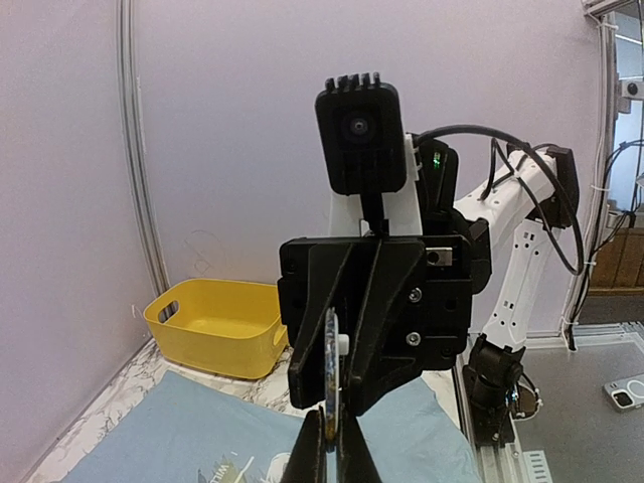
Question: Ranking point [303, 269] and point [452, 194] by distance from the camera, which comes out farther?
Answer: point [452, 194]

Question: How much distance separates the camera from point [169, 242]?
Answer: 0.794 m

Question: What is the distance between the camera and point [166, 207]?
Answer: 0.758 m

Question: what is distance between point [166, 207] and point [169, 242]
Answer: 0.090 m

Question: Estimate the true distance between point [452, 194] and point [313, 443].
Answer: 0.225 m

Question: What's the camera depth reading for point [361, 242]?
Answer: 0.157 m

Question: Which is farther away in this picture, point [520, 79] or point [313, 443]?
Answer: point [520, 79]

